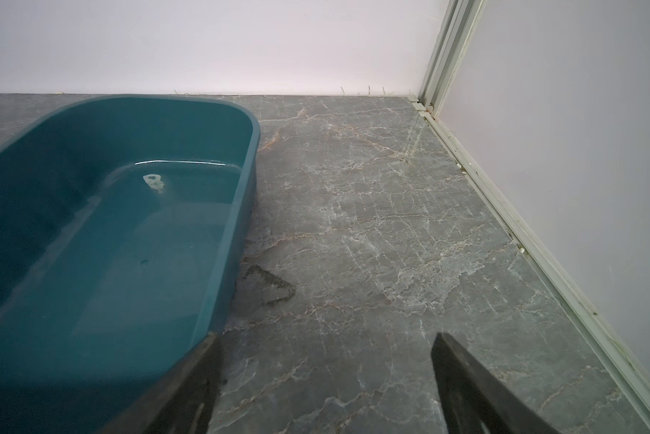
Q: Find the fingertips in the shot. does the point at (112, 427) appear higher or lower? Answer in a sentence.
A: In the shot, the point at (112, 427) appears lower than the fingertips.
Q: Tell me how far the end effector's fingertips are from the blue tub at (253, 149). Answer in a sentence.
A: The distance separating the blue tub at (253, 149) from the fingertips is 13.6 cm.
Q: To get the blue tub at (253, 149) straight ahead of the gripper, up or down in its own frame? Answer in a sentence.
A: In the gripper's own frame, the vertical direction toward the blue tub at (253, 149) is up.
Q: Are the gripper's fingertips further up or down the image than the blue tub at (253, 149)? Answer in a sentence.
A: In the image, the gripper's fingertips appear further down.
